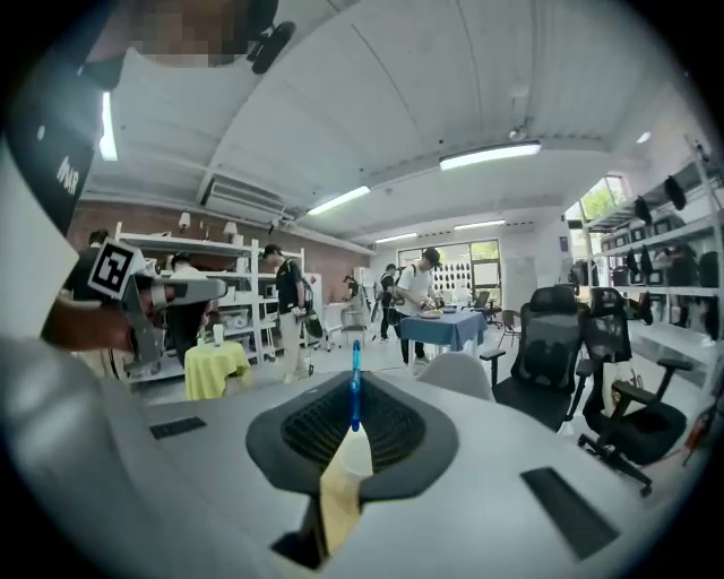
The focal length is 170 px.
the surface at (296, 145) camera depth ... 172.0 cm.
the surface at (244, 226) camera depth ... 312.0 cm.
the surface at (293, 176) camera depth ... 238.6 cm.
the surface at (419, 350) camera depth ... 237.3 cm.
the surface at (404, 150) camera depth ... 190.8 cm.
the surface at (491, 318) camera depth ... 421.1 cm.
